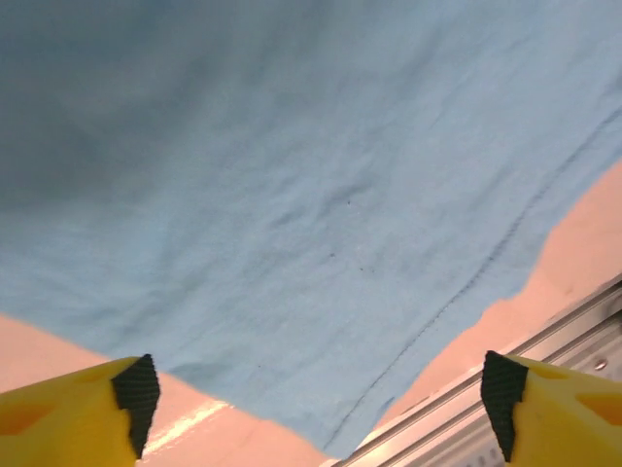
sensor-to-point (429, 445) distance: 0.265 meters.
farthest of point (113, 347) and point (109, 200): Point (113, 347).
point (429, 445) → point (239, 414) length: 0.148 meters.
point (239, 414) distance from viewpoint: 0.195 meters.
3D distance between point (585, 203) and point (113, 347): 0.244 meters.
